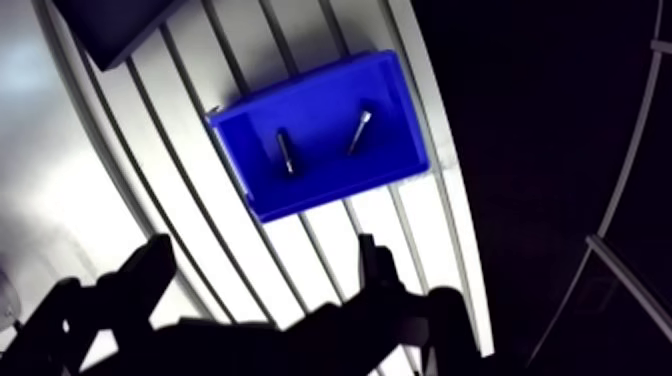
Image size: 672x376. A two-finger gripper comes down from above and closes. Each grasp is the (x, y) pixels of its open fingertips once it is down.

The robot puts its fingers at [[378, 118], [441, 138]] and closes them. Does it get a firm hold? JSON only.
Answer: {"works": true}

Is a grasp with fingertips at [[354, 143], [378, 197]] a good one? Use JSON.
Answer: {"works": true}

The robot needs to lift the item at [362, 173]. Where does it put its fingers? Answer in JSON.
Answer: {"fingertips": [[325, 214], [341, 147]]}

